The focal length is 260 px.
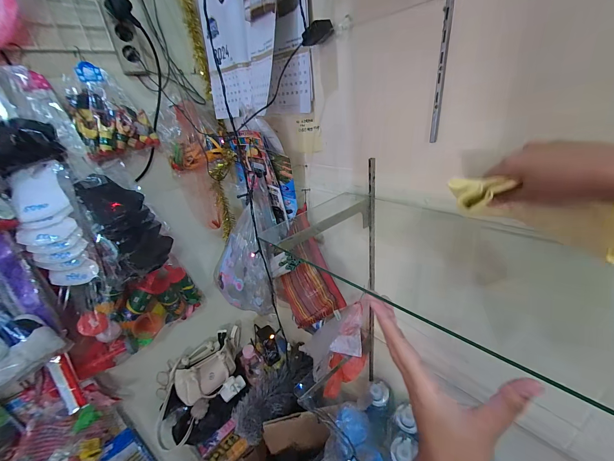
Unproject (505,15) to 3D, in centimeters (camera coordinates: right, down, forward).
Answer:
(24.4, -26.4, 31.9)

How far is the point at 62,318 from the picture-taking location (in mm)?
652

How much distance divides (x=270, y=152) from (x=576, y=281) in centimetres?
64.2

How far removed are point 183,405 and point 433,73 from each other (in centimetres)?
128.2

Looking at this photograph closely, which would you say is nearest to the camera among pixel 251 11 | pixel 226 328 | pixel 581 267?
pixel 581 267

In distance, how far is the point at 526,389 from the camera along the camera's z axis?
194 millimetres

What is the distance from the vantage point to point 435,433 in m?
0.219

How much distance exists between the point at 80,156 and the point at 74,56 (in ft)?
0.780

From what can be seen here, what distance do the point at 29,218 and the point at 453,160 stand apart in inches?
34.21

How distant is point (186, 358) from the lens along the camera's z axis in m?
1.014

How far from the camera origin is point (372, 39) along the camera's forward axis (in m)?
0.441

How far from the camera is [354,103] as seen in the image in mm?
511

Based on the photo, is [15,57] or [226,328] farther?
[226,328]

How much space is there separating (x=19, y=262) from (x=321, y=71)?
78.7 cm

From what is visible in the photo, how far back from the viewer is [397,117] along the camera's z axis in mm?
460

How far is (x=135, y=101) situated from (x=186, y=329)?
0.839 metres

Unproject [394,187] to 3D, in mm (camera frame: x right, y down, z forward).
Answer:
(173, -85, 512)

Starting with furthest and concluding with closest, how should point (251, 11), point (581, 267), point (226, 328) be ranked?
point (226, 328) → point (251, 11) → point (581, 267)

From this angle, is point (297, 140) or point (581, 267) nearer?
point (581, 267)

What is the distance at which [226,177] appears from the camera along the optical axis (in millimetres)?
877

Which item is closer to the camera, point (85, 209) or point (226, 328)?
point (85, 209)

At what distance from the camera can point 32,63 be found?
1.907 feet

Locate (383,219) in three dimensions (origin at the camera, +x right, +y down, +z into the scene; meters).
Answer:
(0.168, -0.025, 0.571)
